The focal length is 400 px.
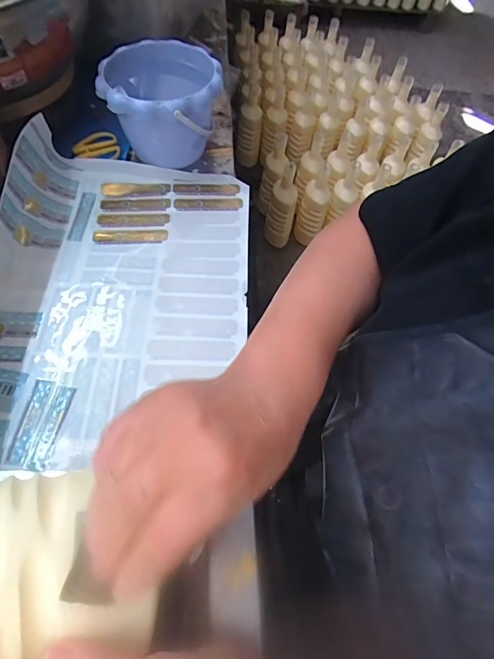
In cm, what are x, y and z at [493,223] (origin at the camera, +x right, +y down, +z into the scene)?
(13.6, -5.8, 22.0)

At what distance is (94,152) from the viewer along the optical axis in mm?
577

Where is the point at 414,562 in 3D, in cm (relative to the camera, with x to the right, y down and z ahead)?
(9.1, 12.6, 21.7)

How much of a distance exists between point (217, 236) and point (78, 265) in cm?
17.7

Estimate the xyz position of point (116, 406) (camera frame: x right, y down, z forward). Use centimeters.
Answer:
(-13.2, 7.8, 40.4)

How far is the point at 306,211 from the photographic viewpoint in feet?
3.81

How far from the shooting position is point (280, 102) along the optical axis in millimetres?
1425

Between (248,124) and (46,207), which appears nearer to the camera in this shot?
(46,207)

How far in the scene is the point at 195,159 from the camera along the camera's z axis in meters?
0.58

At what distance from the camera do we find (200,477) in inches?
7.08

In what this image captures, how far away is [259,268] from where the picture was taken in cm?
121.3

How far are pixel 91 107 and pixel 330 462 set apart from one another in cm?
65.1

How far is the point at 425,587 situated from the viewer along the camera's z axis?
21.0 centimetres

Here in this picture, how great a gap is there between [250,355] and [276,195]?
951 mm

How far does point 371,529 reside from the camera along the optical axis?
23.9 centimetres

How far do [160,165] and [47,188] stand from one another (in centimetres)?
15.6

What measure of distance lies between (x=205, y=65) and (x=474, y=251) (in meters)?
0.48

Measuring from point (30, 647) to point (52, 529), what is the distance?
0.184ft

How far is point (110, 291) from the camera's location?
1.535 feet

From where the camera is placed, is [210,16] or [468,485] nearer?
[468,485]

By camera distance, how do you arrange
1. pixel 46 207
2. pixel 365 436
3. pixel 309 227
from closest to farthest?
pixel 365 436
pixel 46 207
pixel 309 227

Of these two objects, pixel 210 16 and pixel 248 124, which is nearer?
pixel 210 16

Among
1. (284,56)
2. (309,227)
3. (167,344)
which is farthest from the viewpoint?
(284,56)
